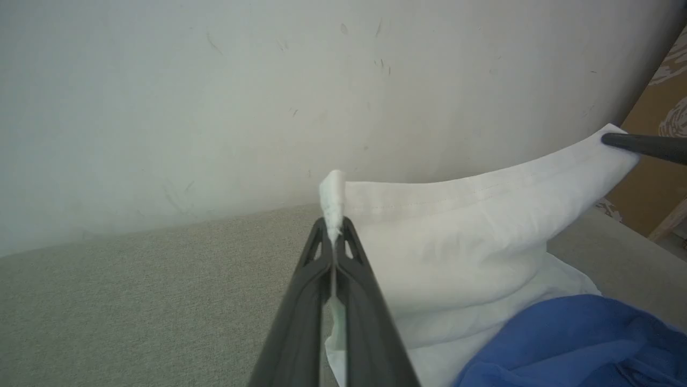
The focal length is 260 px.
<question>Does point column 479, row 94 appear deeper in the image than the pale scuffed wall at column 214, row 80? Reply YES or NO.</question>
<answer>YES.</answer>
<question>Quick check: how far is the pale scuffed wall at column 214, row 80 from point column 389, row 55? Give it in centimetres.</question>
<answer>30.4 centimetres or so.</answer>
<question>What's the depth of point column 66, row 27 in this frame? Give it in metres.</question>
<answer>It's 0.311 metres away.</answer>
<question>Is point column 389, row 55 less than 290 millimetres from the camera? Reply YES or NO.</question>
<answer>NO.</answer>
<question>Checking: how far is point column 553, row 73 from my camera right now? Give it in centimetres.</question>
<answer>64.6 centimetres or so.</answer>
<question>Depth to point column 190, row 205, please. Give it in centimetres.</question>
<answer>It's 51.7 centimetres away.</answer>
